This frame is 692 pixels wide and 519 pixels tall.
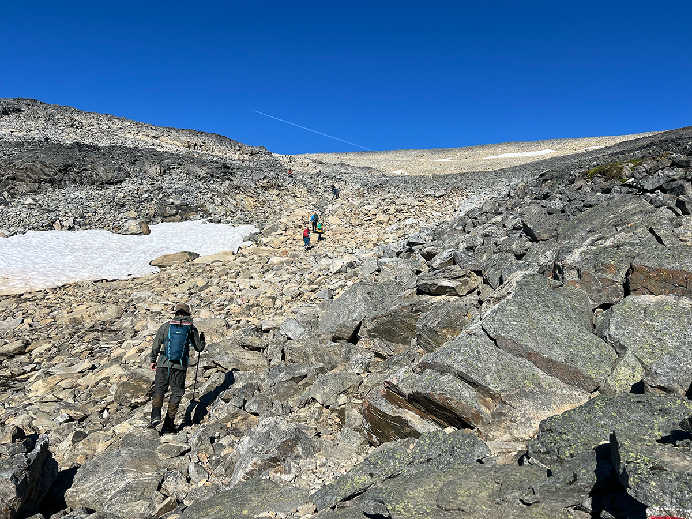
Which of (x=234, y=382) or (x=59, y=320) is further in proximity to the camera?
(x=59, y=320)

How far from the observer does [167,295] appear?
48.0ft

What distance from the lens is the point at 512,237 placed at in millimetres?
10148

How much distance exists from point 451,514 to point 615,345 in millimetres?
3797

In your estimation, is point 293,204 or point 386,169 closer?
point 293,204

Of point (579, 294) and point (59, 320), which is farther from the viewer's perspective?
point (59, 320)

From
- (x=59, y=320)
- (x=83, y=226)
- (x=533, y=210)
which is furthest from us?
(x=83, y=226)

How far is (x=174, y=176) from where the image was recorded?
28641mm

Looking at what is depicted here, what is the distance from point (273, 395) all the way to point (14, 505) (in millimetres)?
3740

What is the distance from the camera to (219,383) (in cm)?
852

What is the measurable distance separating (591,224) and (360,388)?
20.4 feet

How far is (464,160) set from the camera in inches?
2514

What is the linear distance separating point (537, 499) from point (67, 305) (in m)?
16.2

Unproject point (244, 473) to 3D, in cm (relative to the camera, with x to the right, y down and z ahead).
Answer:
(-138, 290, 530)

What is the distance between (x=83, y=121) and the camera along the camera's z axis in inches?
1566

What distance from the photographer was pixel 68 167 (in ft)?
88.1

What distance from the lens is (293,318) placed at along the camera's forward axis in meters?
9.99

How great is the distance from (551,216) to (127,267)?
17.4 metres

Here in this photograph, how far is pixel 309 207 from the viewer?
27.1 meters

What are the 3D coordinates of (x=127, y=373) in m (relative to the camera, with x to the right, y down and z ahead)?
(-4.69, 2.46, 8.41)

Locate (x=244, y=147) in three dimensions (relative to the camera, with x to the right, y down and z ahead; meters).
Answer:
(-12.52, -13.80, 48.41)

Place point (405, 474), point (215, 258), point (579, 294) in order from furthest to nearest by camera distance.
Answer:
point (215, 258)
point (579, 294)
point (405, 474)

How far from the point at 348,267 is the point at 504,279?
242 inches
